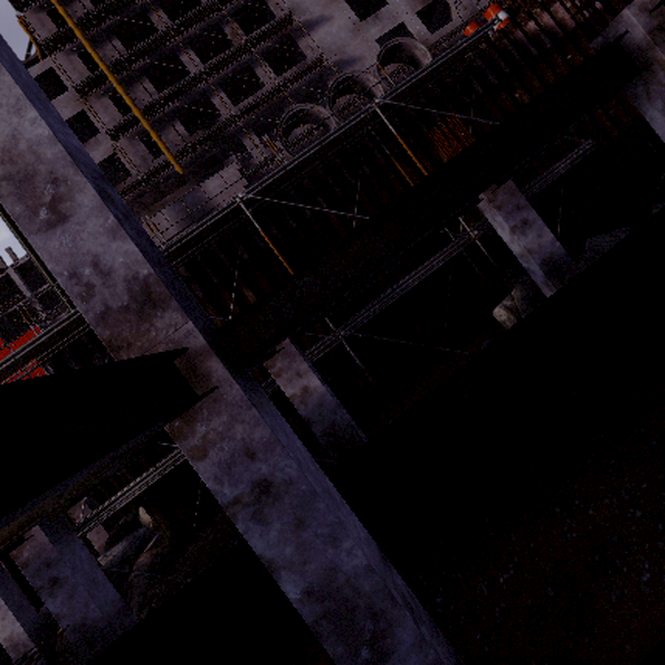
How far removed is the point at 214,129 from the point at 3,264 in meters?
49.3

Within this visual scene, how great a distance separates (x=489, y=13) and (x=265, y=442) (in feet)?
50.2

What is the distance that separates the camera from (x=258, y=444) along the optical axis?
3863mm

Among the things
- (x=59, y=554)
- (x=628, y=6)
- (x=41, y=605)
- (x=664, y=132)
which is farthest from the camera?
(x=41, y=605)

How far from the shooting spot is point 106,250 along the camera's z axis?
382 cm

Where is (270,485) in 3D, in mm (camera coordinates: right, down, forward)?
(-439, 1106, 3873)

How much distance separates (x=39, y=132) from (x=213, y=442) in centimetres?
268

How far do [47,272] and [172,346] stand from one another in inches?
480

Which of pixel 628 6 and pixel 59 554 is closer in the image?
pixel 628 6

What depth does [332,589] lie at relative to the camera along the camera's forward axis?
3.89m

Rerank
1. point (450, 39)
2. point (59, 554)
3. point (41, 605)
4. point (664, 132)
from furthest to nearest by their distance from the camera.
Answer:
point (450, 39), point (41, 605), point (59, 554), point (664, 132)

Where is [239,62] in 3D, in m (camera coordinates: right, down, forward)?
(-7.10, -20.69, 36.47)

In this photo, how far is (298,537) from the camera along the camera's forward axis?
3883 mm

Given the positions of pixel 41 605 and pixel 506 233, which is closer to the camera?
pixel 506 233

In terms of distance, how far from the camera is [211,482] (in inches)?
153

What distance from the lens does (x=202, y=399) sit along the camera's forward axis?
3697mm

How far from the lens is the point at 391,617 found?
3.90 m

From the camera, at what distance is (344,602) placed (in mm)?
3896

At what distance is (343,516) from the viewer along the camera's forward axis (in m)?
4.08

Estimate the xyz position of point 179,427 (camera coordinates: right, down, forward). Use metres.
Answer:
(-1.11, 0.67, 3.86)

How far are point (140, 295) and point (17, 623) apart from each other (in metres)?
14.2

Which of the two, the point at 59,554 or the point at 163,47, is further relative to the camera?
the point at 163,47

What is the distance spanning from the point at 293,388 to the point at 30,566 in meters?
5.04
